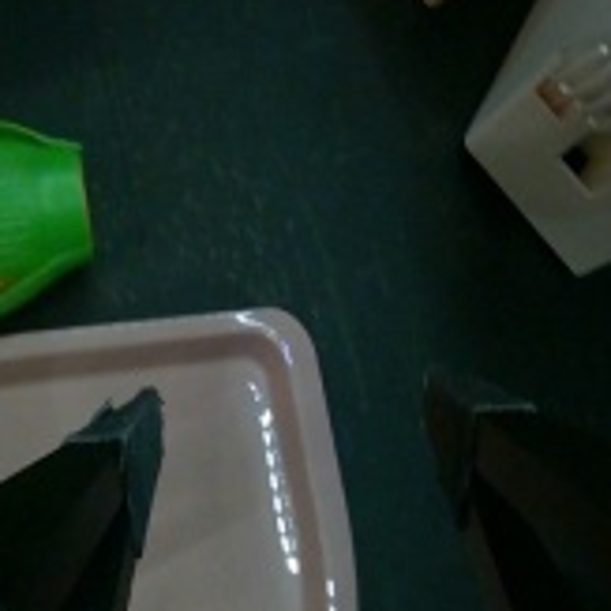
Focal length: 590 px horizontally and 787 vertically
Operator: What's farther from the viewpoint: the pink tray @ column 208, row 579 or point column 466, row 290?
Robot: Point column 466, row 290.
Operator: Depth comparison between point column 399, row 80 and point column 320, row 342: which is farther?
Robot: Point column 399, row 80.
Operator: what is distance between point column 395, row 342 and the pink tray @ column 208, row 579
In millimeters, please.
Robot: 104 millimeters.
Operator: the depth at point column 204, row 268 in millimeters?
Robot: 230 millimeters.
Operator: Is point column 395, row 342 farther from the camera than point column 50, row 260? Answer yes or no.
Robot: Yes.
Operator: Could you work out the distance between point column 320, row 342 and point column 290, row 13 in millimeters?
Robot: 113 millimeters.
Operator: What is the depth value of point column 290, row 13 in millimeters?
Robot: 266 millimeters.
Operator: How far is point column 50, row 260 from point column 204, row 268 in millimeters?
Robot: 59 millimeters.
